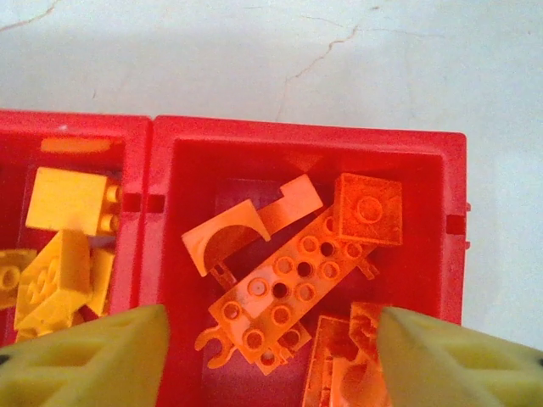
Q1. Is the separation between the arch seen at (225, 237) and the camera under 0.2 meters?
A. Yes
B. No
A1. A

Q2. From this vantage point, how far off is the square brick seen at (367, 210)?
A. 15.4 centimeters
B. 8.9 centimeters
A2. A

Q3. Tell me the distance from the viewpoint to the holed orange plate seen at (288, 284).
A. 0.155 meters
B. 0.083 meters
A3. A

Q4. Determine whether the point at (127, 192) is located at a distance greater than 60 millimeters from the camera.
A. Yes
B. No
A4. A

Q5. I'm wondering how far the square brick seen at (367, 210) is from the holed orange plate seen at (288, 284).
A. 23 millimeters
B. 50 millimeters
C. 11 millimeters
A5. B

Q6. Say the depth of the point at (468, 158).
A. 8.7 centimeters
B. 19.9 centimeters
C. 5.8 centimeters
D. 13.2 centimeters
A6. B

